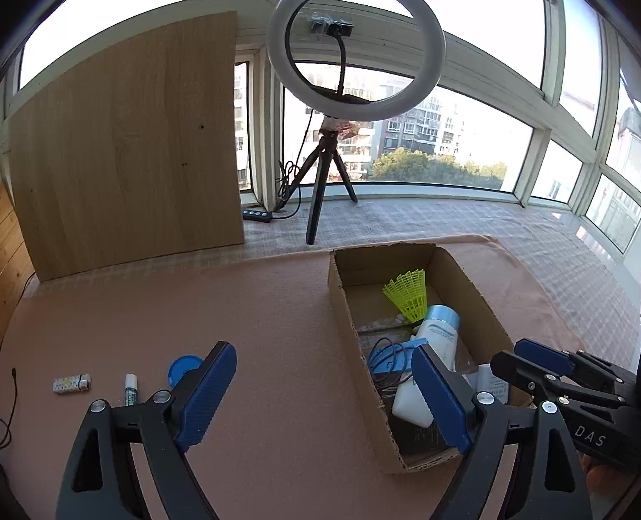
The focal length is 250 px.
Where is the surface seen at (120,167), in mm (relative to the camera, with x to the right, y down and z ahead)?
(-327, -158, 296)

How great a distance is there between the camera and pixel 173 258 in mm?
386

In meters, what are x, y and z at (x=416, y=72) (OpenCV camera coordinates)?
(0.196, -0.395, 0.388)

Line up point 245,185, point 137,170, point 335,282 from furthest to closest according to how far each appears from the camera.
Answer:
1. point 245,185
2. point 137,170
3. point 335,282

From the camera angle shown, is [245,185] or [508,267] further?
[245,185]

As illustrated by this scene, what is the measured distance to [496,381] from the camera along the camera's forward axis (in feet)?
0.62

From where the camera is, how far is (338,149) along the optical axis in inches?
21.16

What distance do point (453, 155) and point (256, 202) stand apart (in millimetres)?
548

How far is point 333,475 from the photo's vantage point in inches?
6.53

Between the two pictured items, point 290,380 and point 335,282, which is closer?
point 290,380

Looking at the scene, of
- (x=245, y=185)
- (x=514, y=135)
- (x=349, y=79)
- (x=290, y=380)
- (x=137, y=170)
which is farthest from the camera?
(x=514, y=135)

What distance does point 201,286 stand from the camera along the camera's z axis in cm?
34.1

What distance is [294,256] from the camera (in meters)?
0.40

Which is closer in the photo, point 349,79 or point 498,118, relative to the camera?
point 349,79

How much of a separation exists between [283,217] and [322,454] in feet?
1.36

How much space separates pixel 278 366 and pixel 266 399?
0.137 ft

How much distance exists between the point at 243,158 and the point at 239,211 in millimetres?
170

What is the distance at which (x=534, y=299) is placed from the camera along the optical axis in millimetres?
339

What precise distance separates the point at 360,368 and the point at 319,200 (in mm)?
290

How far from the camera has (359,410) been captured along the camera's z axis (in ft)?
0.72

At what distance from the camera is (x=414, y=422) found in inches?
6.33

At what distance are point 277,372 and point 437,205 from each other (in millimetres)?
555

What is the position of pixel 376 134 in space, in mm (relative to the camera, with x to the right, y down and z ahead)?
(130, -297, 533)
